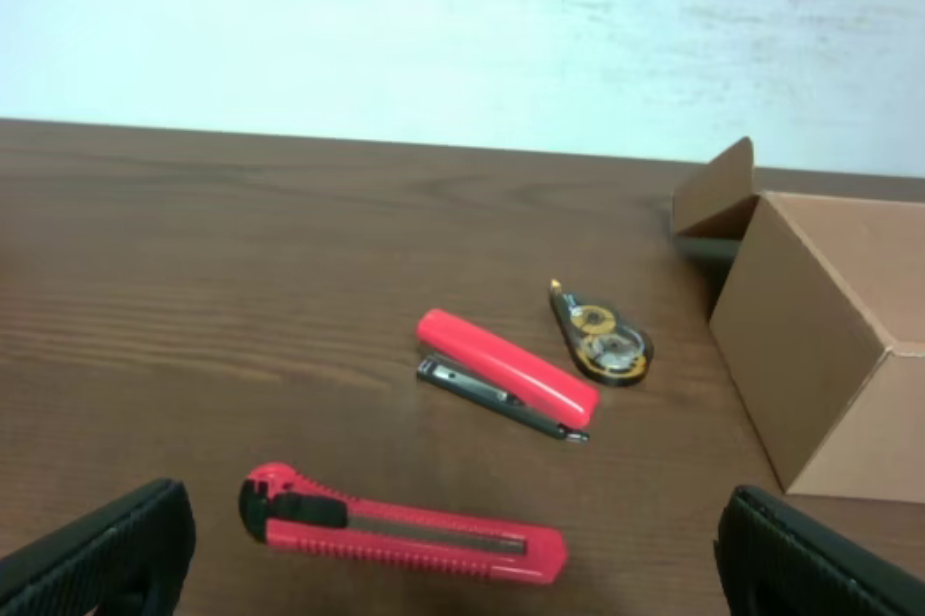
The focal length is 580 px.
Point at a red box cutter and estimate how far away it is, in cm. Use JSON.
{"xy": [300, 516], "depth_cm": 24.7}
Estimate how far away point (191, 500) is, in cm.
26.3
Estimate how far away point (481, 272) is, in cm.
42.0
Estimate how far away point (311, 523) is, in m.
0.246
